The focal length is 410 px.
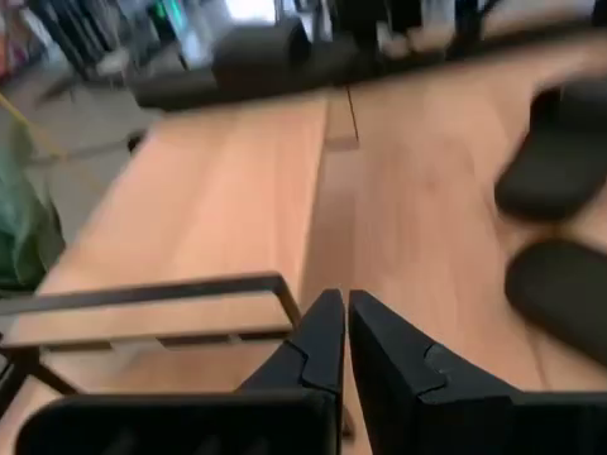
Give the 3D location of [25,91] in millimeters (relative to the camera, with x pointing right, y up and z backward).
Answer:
(-2537, 1243, -3732)

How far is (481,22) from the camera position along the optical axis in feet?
2.01

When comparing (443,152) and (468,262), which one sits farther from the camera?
(443,152)

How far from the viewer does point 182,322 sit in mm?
220

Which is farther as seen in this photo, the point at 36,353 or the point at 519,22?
the point at 519,22

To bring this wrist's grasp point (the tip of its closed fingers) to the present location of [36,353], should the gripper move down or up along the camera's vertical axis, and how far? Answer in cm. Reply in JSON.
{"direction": "down", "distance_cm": 5.7}

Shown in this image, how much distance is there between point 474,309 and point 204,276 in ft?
0.75

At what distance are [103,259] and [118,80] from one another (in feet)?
12.01

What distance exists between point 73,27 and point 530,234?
4021 mm

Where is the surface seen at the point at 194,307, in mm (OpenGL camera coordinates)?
(-60, -44, -225)

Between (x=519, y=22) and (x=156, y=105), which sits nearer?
(x=156, y=105)

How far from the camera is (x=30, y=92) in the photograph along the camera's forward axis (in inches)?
147.13

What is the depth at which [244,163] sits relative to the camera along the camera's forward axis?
12.65 inches

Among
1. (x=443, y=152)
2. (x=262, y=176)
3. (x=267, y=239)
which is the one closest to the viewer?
(x=267, y=239)

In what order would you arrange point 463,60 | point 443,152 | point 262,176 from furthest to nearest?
point 463,60 → point 443,152 → point 262,176

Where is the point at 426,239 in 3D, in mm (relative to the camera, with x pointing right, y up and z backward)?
(124, -12, -412)

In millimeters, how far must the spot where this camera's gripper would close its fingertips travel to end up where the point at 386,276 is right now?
295

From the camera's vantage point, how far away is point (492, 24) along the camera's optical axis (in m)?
0.67

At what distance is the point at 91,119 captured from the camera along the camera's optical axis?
10.086ft

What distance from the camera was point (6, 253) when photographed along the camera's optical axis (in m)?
0.32

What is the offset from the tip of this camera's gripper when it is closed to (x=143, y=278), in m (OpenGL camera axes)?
(-0.110, -0.012, -0.145)

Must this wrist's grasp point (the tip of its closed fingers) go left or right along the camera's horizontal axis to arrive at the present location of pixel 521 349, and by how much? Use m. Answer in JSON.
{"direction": "right", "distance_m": 0.154}

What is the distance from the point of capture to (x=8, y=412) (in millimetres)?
390

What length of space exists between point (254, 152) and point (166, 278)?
130mm

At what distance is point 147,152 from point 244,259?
208 millimetres

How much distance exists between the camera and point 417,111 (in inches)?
23.13

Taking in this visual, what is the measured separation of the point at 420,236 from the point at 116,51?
3925mm
